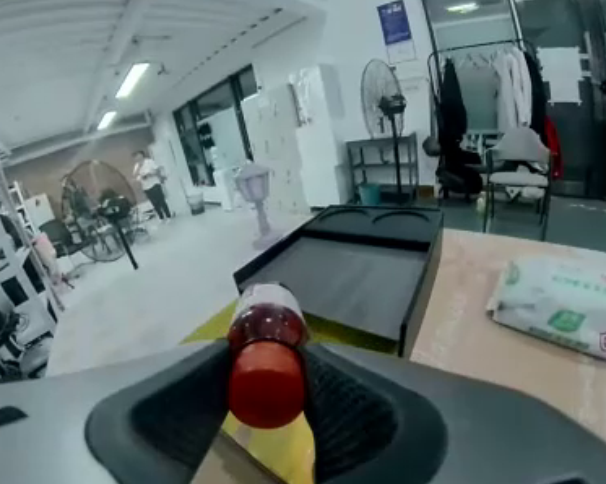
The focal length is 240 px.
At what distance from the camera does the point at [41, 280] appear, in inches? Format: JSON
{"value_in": 48.4}

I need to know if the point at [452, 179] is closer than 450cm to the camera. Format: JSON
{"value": true}

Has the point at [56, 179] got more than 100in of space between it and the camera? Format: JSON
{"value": true}

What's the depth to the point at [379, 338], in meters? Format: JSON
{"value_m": 0.216}

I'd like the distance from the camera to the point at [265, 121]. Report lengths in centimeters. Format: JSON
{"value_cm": 315.1}

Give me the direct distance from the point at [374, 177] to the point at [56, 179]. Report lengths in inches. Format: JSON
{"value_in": 260.2}

